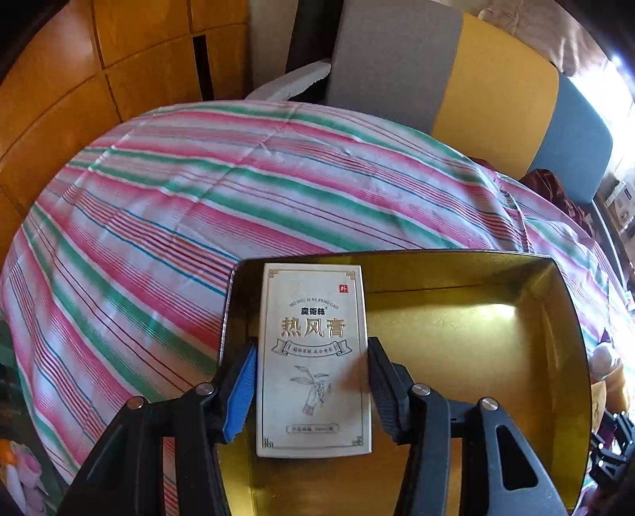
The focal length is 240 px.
- Using depth, how far is the gold-lined tray at pixel x=476, y=330 from the round table at pixel x=199, y=206?
(A) 17.9 centimetres
(B) 27.8 centimetres
- B
- Is pixel x=193, y=380 set back farther from the camera than the round table at pixel x=199, y=206?
(A) Yes
(B) No
- B
- What's the camera depth reading for pixel x=447, y=319?
(A) 37.7 centimetres
(B) 25.2 centimetres
(C) 16.9 centimetres
- C
- How far back from the lens is the gold-lined tray at pixel x=476, y=330?
(A) 16.4 centimetres
(B) 10.9 centimetres
(C) 24.9 centimetres
(D) 7.2 centimetres
- A
- Looking at this photo, what's the depth of pixel x=340, y=202?
(A) 22.2 centimetres
(B) 7.2 centimetres
(C) 4.1 centimetres
(D) 12.6 centimetres
- A
- Along the viewing direction, how far away is pixel x=179, y=106?
(A) 58.8 centimetres
(B) 34.6 centimetres
(C) 169.0 centimetres
(D) 99.7 centimetres
- B
- Between pixel x=516, y=334 and pixel x=224, y=90, which is at greater depth?
(A) pixel x=516, y=334
(B) pixel x=224, y=90
- B
- From this vantage point, how far off is pixel x=129, y=258?
(A) 60.7 centimetres
(B) 18.7 centimetres
(C) 41.0 centimetres
(D) 27.7 centimetres
- B
